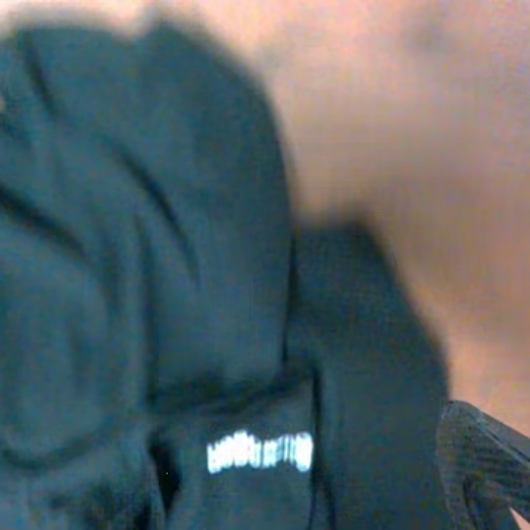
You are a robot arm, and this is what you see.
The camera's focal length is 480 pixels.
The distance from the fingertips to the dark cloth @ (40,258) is 9.2 in.
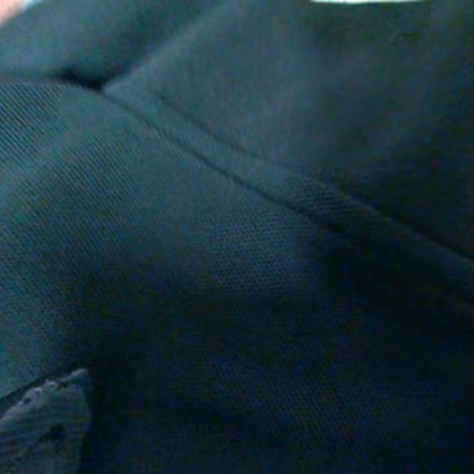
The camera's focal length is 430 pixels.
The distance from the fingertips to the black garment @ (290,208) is 1.8 in.
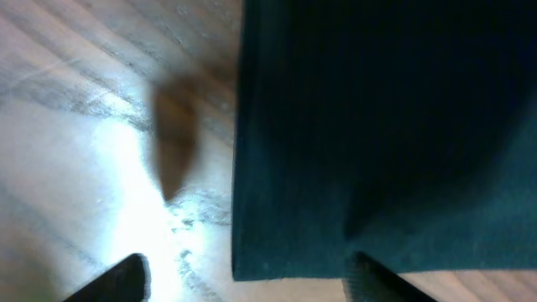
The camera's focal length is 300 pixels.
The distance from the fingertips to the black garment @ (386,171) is 2.4 in.
